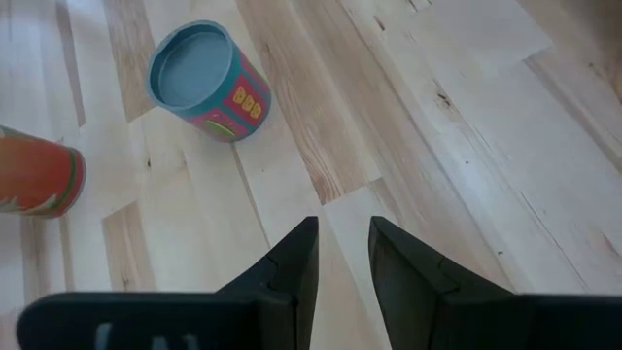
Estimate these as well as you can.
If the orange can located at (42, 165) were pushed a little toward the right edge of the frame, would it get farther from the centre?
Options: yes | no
no
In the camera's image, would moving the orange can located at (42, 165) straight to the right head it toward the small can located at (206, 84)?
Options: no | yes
yes
